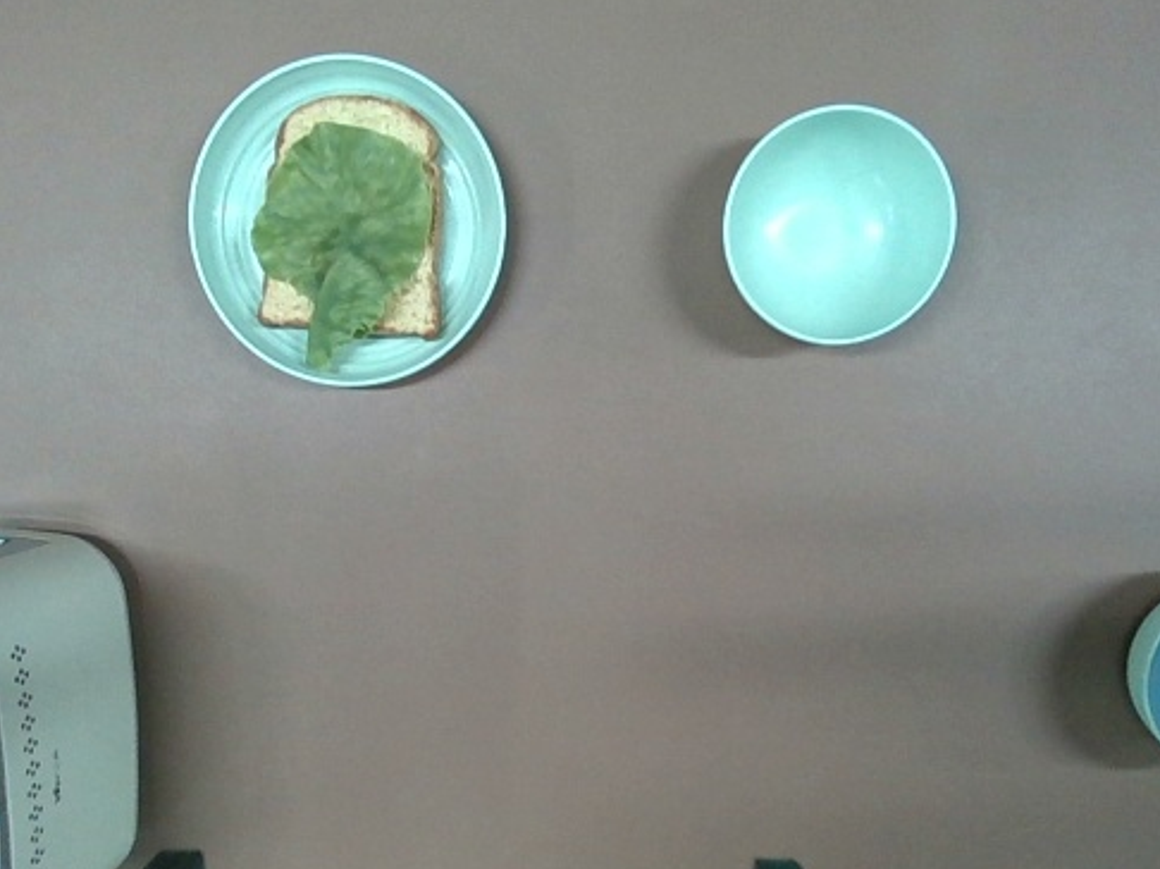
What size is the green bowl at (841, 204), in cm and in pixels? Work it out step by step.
Real size ≈ 13.6 cm
Opposite edges: (840, 106), (840, 344)
Size in pixels = 344 − 106 = 238 px
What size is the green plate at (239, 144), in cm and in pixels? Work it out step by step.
Real size ≈ 20.0 cm
Opposite edges: (347, 56), (347, 385)
Size in pixels = 385 − 56 = 329 px
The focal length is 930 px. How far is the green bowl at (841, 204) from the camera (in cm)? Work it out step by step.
Distance = focal length × real size ÷ size in pixels = 930 × 13.6 ÷ 238 = 53.1 cm
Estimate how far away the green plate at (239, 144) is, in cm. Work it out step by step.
Distance = focal length × real size ÷ size in pixels = 930 × 20.0 ÷ 329 = 56.5 cm
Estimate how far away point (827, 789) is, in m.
0.649
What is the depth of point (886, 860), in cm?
65.7
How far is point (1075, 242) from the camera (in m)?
0.586
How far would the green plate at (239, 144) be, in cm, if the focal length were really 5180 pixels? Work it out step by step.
Distance = focal length × real size ÷ size in pixels = 5180 × 20.0 ÷ 329 = 314.9 cm
